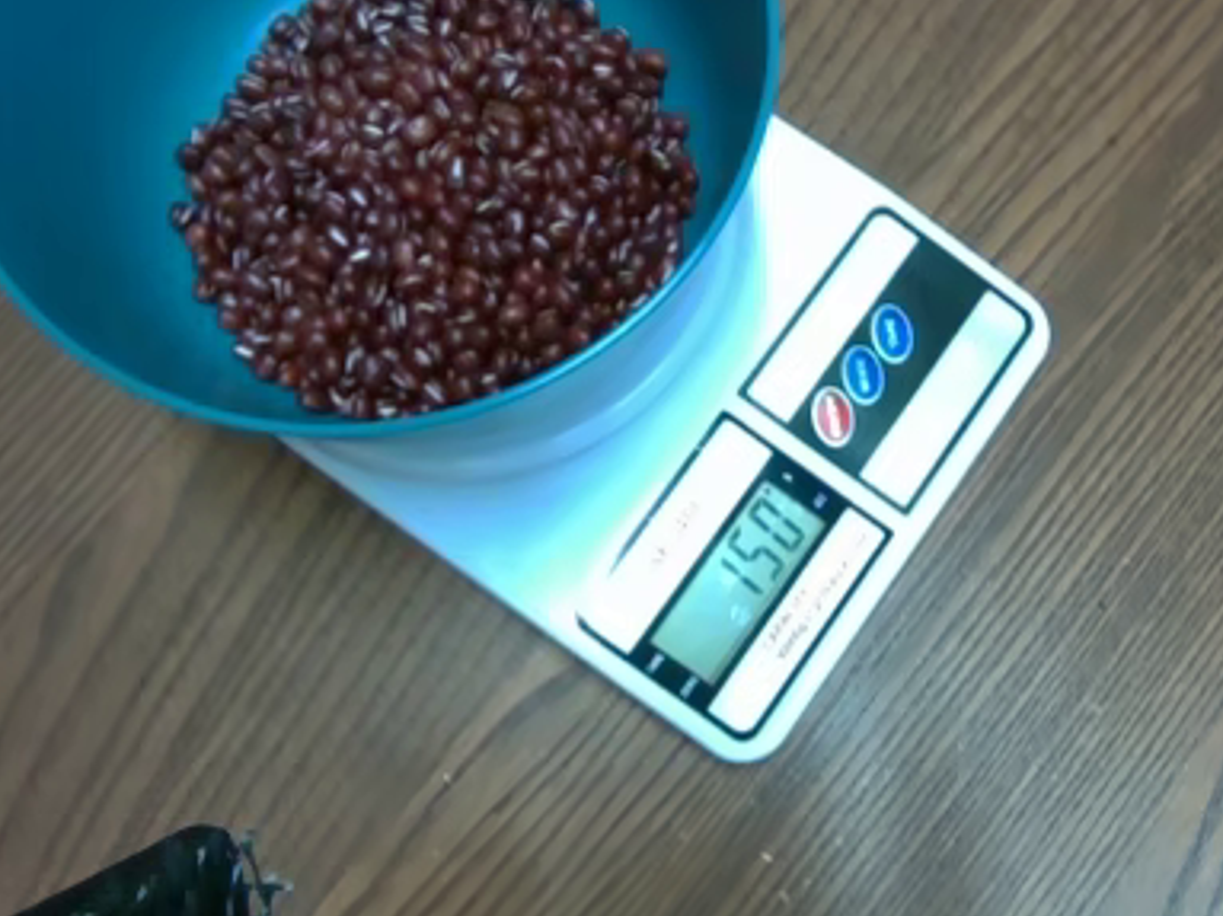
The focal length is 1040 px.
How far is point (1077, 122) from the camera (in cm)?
31.6
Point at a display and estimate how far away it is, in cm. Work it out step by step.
Position in the image: (736, 585)
Edges: (682, 662), (794, 502)
Span in pixels = sqrt((794 - 682)**2 + (662 - 502)**2) = 195 px
Real span ~ 5.0 cm
Distance from the camera = focal length * real span / span in pixels = 1040 * 5.0 / 195 = 26.7 cm
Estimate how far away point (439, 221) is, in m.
0.239
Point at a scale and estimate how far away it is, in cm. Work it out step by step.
Position in the image: (694, 502)
Edges: (520, 611), (844, 163)
Span in pixels = sqrt((844 - 520)**2 + (611 - 163)**2) = 553 px
Real span ~ 15.0 cm
Distance from the camera = focal length * real span / span in pixels = 1040 * 15.0 / 553 = 28.2 cm
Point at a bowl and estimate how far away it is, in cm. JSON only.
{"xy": [91, 43], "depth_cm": 23.0}
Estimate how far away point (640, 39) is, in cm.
26.7
